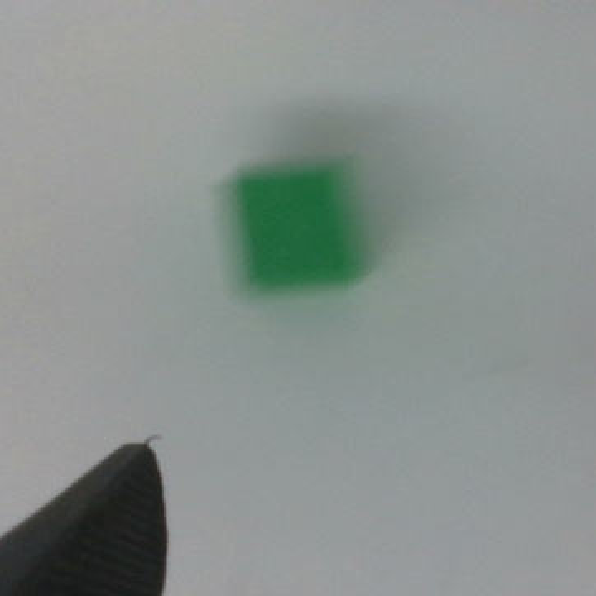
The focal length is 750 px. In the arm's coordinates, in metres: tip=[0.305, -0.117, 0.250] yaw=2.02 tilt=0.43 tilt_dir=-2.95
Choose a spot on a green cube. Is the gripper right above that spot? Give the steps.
Green cube: at (293, 209)
Spot straight below the gripper: (325, 391)
Offset right in the image ≈ -0.014 m
Offset up in the image ≈ 0.078 m
Image right, in the arm's axes = (cos(yaw), sin(yaw)) = (cos(2.02), sin(2.02)) = (-0.434, 0.901)
Image up, in the arm's axes = (-sin(yaw), cos(yaw)) = (-0.901, -0.434)
Move = offset right · image right + offset up · image up = -0.014 · (-0.434, 0.901) + 0.078 · (-0.901, -0.434) = (-0.064, -0.046) m
Target = tip + move = (0.305, -0.117) + (-0.064, -0.046) = (0.241, -0.163) m
Distance to move = √((-0.064)² + (-0.046)²) = 0.079 m
Lined up (within 0.02 m)? 0.079 ≥ 0.02, so no
